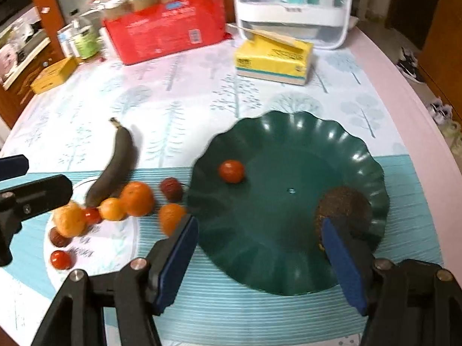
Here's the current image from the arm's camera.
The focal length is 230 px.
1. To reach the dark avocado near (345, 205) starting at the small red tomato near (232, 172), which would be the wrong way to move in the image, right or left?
left
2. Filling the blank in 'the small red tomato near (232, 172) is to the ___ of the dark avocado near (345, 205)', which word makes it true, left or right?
left
